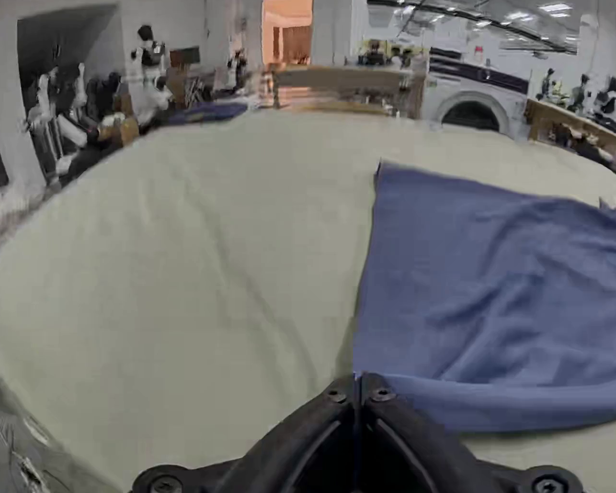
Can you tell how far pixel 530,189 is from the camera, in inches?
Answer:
That's 16.9 in.
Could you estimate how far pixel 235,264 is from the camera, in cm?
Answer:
The depth is 28.8 cm.
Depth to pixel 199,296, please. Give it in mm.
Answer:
Approximately 255 mm.
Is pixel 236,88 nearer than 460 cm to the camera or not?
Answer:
yes
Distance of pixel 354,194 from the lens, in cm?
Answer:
Close to 39.6 cm.
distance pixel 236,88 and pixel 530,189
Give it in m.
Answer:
~3.718 m
